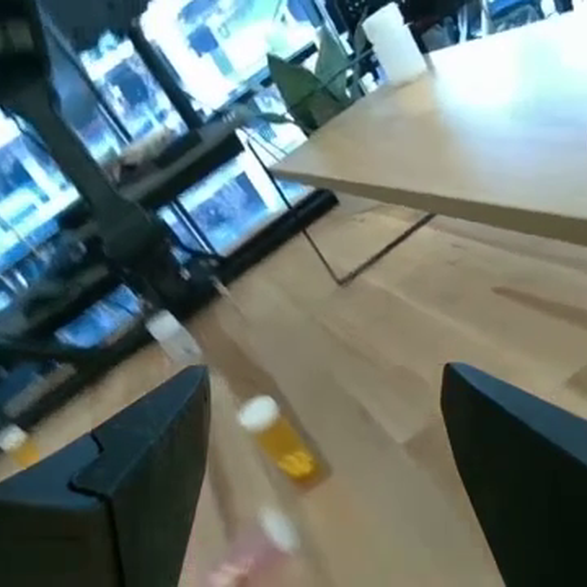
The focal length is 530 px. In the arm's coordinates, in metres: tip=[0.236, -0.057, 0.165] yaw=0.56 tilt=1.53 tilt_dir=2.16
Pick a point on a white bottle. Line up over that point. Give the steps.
White bottle: at (398, 54)
Where the gripper would land: below the image
Offset right in the image ≈ 0.107 m
Offset up in the image ≈ 0.399 m
Image right, in the arm's axes = (cos(yaw), sin(yaw)) = (cos(0.56), sin(0.56)) = (0.847, 0.531)
Image up, in the arm's axes = (-sin(yaw), cos(yaw)) = (-0.531, 0.847)
Move = offset right × image right + offset up × image up = 0.107 × (0.847, 0.531) + 0.399 × (-0.531, 0.847) = (-0.121, 0.395) m
Goal = tip + move = (0.236, -0.057) + (-0.121, 0.395) = (0.115, 0.338) m
Length of the move = √((-0.121)² + 0.395²) = 0.413 m
Lined up before the move (within 0.02 m)? 0.413 ≥ 0.02, so no
